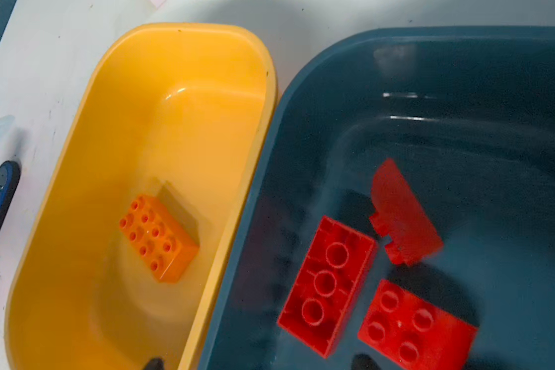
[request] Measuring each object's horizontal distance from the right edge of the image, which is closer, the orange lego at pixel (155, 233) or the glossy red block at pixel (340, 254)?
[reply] the glossy red block
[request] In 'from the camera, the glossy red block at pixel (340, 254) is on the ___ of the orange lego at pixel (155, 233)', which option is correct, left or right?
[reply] right
